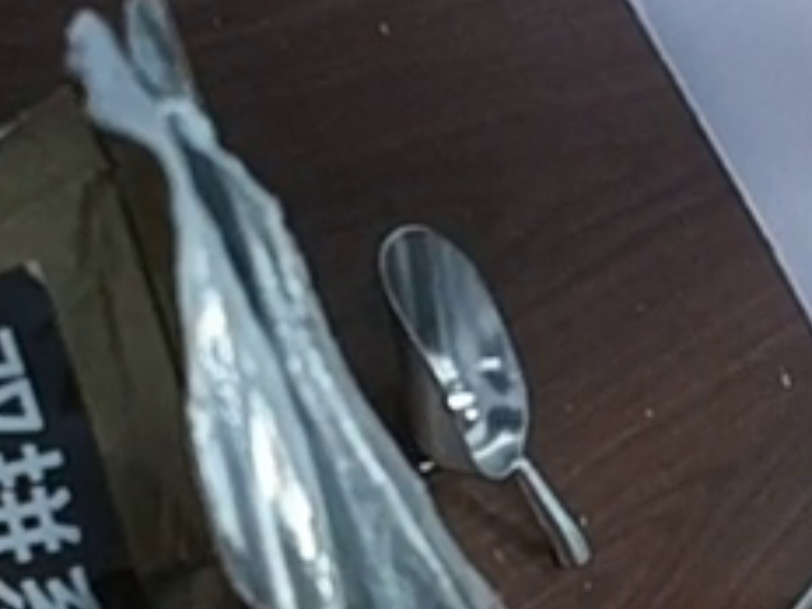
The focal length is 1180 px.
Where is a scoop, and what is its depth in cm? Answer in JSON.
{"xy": [467, 376], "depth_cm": 46.1}
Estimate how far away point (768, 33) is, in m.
0.785
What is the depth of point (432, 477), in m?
0.490
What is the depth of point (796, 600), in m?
0.595
